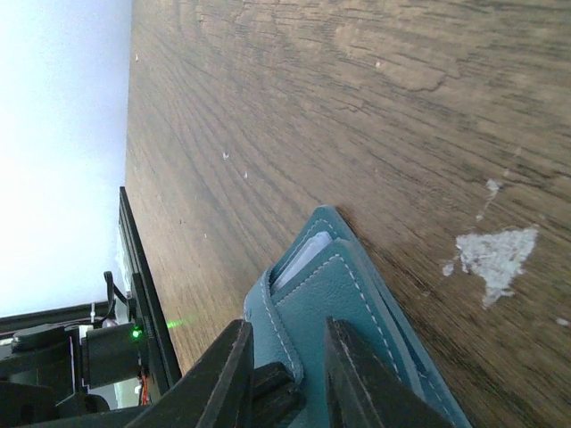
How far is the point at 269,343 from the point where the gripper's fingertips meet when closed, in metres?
0.024

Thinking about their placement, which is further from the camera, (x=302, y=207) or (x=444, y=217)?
(x=302, y=207)

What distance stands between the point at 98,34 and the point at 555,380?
58.6cm

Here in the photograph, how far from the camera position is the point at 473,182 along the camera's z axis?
7.7 cm

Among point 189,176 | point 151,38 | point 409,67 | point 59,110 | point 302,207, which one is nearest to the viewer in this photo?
point 409,67

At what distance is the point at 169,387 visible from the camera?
340 mm

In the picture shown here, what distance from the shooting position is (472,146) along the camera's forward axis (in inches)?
3.03

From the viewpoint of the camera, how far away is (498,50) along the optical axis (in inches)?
2.80

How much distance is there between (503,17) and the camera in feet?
0.230

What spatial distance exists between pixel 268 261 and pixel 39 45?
1.627 ft

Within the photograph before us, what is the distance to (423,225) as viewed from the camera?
0.089 metres

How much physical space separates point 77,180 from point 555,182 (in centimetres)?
64.6

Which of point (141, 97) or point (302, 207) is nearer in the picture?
point (302, 207)

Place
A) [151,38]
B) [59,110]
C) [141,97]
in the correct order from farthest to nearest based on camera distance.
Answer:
[59,110], [141,97], [151,38]

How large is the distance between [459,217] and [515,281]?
0.058ft

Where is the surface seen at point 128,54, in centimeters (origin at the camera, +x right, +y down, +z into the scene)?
(-23.0, -23.5, 50.8)

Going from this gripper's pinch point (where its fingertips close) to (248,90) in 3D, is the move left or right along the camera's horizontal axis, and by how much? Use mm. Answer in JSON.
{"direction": "left", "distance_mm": 19}

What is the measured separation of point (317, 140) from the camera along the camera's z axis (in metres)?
0.124

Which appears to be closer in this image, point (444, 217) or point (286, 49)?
point (444, 217)

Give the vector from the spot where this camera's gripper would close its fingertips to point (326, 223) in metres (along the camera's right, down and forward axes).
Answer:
(0.012, -0.031, 0.020)

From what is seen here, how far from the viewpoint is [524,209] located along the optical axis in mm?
69

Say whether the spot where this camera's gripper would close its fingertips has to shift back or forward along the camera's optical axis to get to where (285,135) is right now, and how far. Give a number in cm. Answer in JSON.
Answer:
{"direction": "forward", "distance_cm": 4.7}

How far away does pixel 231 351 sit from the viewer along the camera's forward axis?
0.241 feet

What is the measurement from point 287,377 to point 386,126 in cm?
7.6

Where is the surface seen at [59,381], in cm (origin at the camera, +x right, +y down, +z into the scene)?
(-21.8, 16.3, 33.5)

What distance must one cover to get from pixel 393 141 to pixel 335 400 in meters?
0.068

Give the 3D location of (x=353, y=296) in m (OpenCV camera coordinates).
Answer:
(0.018, 0.022, 0.091)
